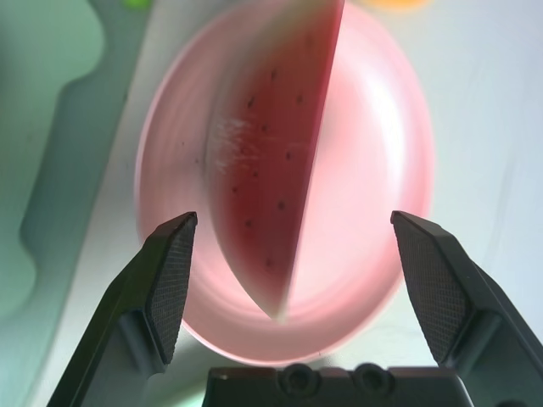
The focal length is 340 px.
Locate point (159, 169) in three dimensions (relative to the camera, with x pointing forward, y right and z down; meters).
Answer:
(0.146, -0.047, -0.015)

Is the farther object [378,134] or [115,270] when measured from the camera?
[378,134]

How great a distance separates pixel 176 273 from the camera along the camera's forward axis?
0.100 meters

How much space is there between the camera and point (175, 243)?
0.329 feet

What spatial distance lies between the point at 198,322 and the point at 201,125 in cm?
9.4

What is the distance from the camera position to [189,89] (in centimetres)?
14.7

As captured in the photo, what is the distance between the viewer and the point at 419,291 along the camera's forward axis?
0.105 metres

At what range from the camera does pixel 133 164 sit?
0.455 feet

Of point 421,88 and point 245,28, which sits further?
point 421,88

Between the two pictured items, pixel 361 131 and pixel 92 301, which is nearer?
pixel 92 301

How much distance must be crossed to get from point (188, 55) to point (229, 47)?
0.019 meters

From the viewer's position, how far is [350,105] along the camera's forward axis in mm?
187

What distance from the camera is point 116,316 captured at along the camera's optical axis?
7.5 cm

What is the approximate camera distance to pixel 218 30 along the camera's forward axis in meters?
0.147

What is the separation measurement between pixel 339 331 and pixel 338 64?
14.6cm

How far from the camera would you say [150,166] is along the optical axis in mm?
143

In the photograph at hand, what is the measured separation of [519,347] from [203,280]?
5.09 inches

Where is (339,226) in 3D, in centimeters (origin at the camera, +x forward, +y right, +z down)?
(19.6, 4.3, 1.4)

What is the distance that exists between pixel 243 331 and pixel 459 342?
11.5cm

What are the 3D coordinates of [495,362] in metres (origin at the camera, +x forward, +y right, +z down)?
(0.075, 0.052, 0.036)

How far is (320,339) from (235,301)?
52 mm
